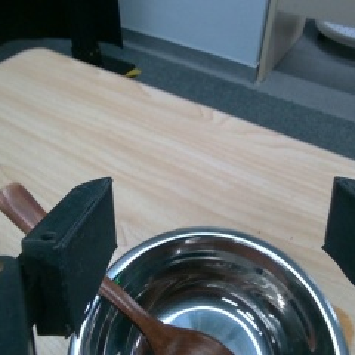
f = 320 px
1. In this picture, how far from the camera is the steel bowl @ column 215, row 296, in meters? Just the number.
0.206
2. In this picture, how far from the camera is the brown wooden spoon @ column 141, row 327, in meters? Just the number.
0.168
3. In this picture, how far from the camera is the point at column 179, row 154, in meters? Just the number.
0.316
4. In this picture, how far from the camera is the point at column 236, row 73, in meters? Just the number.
1.495
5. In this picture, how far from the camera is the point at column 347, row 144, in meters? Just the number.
1.181
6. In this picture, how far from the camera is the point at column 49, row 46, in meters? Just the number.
1.560
